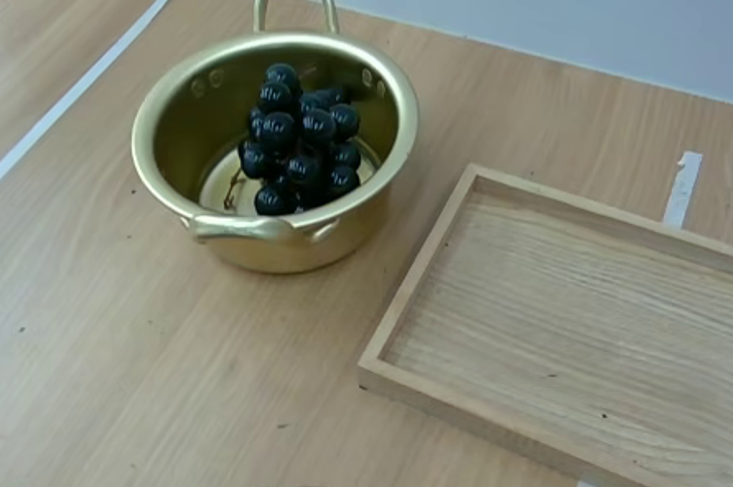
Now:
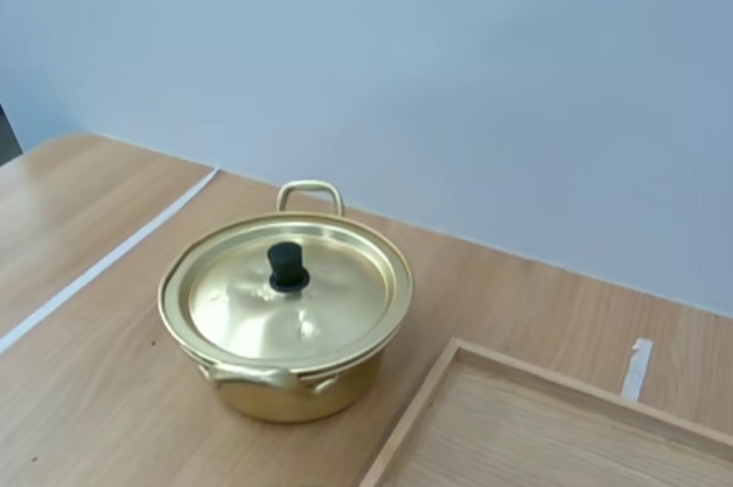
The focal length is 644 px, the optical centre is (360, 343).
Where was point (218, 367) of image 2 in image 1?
[199, 221]
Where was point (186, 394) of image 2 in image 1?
[175, 248]
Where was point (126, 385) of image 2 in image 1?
[107, 242]
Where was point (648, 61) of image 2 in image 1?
out of view
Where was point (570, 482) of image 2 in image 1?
[603, 325]
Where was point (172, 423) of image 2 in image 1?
[162, 281]
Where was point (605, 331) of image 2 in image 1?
[647, 146]
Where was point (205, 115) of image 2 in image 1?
out of view
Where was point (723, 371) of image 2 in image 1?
out of view
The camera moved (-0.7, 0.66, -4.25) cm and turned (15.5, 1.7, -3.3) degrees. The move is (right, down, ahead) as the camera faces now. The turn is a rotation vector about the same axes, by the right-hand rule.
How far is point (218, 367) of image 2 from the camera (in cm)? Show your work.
Same point in image 1: (199, 221)
Lens distortion: small
Corrected for the turn = (199, 221) rotated by (-15.5, -1.7, 3.3) degrees = (183, 387)
Parallax in x = 183 − 218 = -35 px
Pixels from centre = 183 − 360 = -177 px
Depth = (focal length × move right − pixels from centre × move ahead) ÷ parallax = (644 × (-0.7) − (-177) × (-4.25)) ÷ (-35) = (-450.8 − 752.25) ÷ (-35) = -1203.05 ÷ (-35) = 34.4 cm
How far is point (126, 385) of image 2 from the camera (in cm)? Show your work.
Same point in image 1: (107, 242)
Lens distortion: small
Corrected for the turn = (107, 242) rotated by (-15.5, -1.7, 3.3) degrees = (88, 402)
Parallax in x = 88 − 126 = -38 px
Pixels from centre = 88 − 360 = -272 px
Depth = (focal length × move right − pixels from centre × move ahead) ÷ parallax = (644 × (-0.7) − (-272) × (-4.25)) ÷ (-38) = (-450.8 − 1156) ÷ (-38) = -1606.8 ÷ (-38) = 42.3 cm
